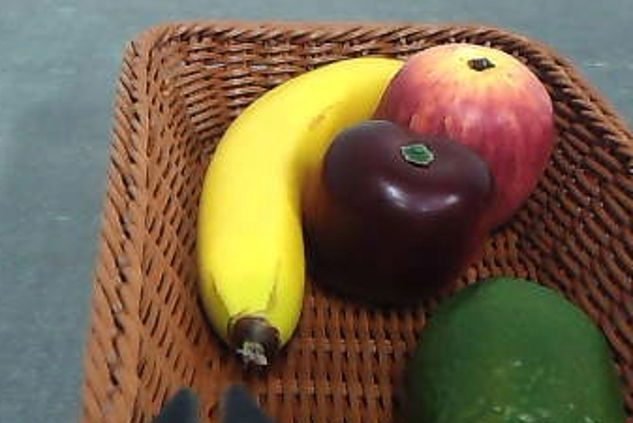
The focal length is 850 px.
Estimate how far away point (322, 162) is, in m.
0.299
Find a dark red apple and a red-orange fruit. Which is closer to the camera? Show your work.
Dark red apple: at (399, 209), depth ~ 27.2 cm
Red-orange fruit: at (476, 113), depth ~ 31.0 cm
Comparison: 27.2 < 31.0
Closer to the camera: dark red apple
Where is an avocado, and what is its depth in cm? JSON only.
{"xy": [513, 407], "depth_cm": 20.9}
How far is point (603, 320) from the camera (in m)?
0.288
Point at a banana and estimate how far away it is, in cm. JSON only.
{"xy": [262, 209], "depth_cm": 28.8}
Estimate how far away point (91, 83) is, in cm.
48.0
